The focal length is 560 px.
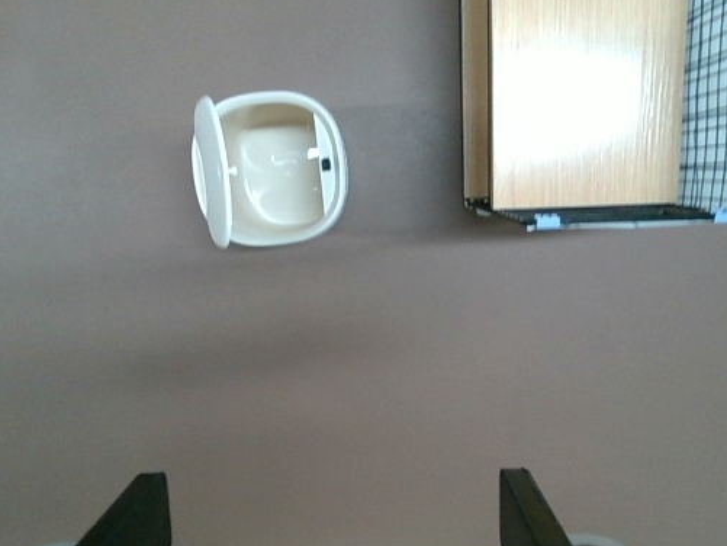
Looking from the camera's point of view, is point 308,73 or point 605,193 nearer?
point 605,193

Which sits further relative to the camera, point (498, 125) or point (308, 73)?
point (308, 73)

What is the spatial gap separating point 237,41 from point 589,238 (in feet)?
1.431

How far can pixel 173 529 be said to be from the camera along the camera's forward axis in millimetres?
700

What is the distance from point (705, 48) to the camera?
0.405 metres

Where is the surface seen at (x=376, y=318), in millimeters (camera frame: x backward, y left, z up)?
(-640, -15, -52)

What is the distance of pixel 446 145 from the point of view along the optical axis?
60.1cm

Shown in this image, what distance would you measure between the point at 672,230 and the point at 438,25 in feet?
1.114

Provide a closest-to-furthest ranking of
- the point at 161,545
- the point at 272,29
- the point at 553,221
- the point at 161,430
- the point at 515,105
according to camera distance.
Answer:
the point at 161,545 < the point at 553,221 < the point at 515,105 < the point at 272,29 < the point at 161,430

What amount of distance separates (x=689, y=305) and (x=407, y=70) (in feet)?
1.357

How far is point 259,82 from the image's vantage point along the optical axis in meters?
0.594

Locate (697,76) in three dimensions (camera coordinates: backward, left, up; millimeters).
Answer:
(-419, -256, 151)

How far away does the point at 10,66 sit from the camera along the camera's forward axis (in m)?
0.598

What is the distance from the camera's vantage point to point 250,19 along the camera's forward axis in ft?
1.909

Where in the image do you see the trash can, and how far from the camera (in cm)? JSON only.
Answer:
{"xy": [274, 166], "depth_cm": 60.3}

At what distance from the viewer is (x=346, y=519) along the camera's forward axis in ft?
2.268

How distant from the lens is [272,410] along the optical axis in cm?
66.6

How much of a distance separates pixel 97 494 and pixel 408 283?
1.528ft
